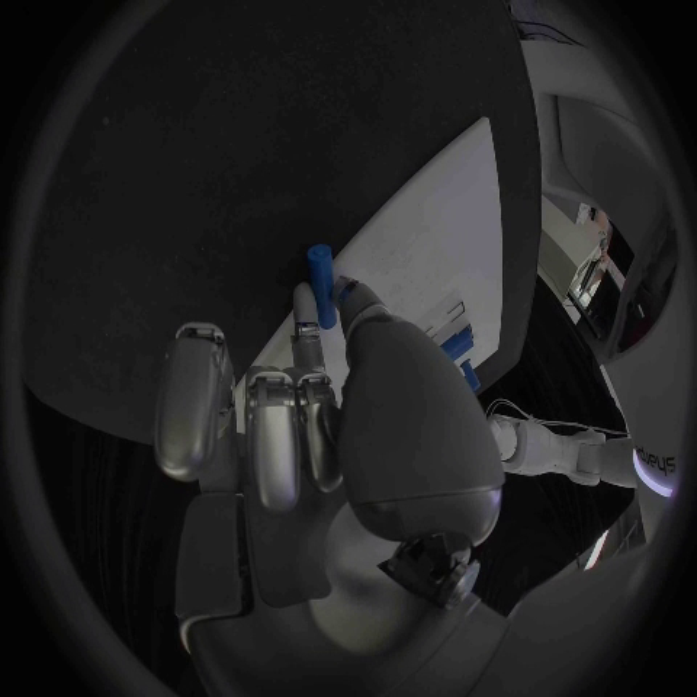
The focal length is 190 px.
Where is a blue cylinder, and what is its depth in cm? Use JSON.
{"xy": [320, 254], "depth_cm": 11.1}
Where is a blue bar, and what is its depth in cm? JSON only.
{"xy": [458, 344], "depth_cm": 19.6}
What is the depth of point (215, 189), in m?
0.079
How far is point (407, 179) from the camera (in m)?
0.100
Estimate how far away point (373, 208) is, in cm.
11.0
